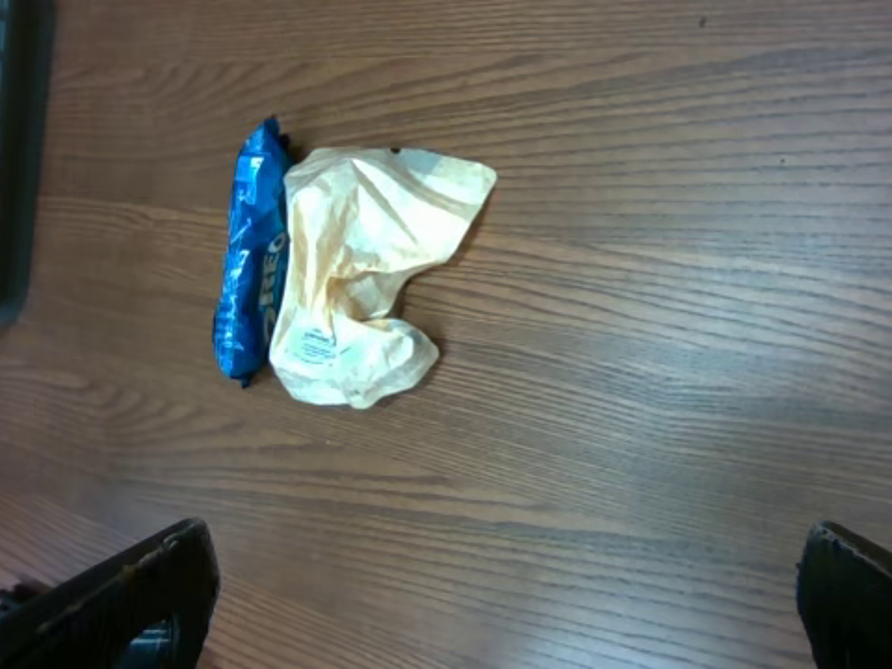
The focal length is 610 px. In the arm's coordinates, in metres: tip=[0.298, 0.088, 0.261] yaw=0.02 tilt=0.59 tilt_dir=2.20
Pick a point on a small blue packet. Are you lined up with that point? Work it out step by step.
Small blue packet: pixel (251, 287)
Going straight down, the gripper lands at: (673, 412)
Offset right in the image ≈ -0.282 m
Offset up in the image ≈ 0.080 m
Image right, in the arm's axes = (cos(yaw), sin(yaw)) = (cos(0.02), sin(0.02)) = (1.000, 0.020)
Image up, in the arm's axes = (-sin(yaw), cos(yaw)) = (-0.020, 1.000)
Move = offset right × image right + offset up × image up = -0.282 × (1.000, 0.020) + 0.080 × (-0.020, 1.000) = (-0.284, 0.074) m
Target = tip + move = (0.298, 0.088) + (-0.284, 0.074) = (0.014, 0.162) m
Distance to move = √((-0.284)² + 0.074²) = 0.293 m
Lined up (within 0.02 m)? 0.293 ≥ 0.02, so no
